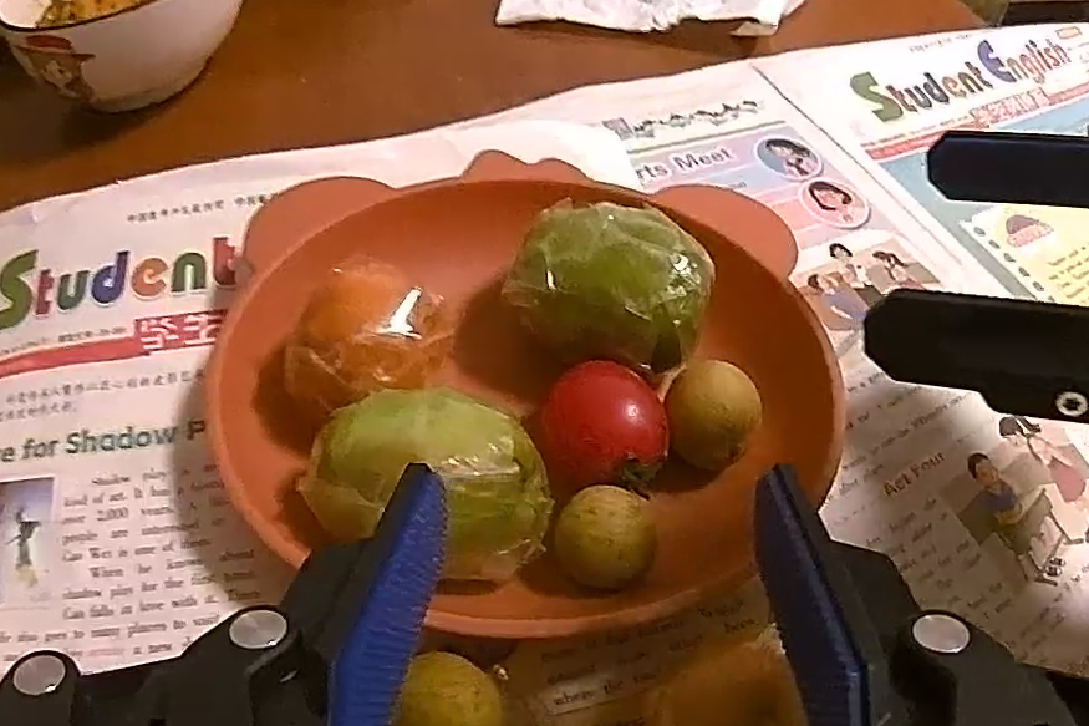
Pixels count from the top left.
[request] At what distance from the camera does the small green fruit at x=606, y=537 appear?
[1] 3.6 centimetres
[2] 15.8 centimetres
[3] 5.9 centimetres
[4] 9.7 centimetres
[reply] 2
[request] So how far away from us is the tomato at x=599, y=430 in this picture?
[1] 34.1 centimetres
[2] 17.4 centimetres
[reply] 2
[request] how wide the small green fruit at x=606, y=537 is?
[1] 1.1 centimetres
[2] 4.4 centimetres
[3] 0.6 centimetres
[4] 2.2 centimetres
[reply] 4
